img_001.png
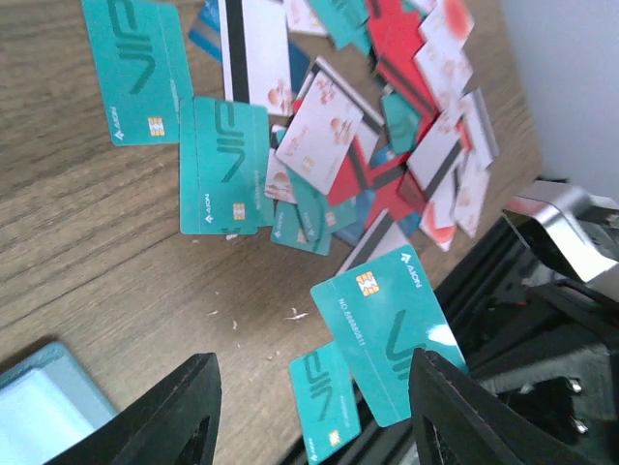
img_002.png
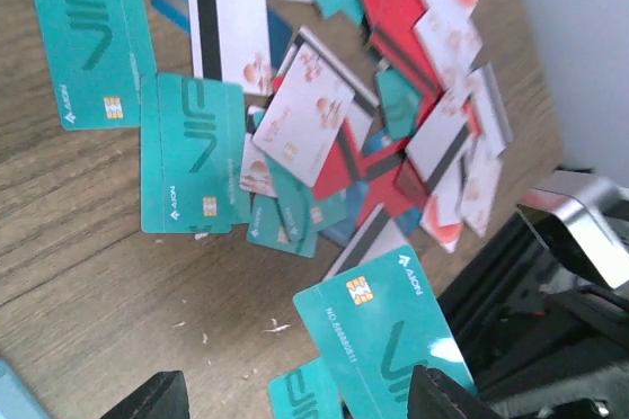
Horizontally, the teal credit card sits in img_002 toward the left.
